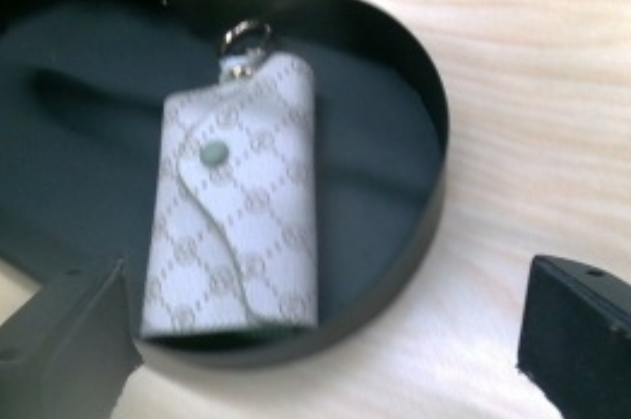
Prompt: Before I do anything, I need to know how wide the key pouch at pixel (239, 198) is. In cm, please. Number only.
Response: 6

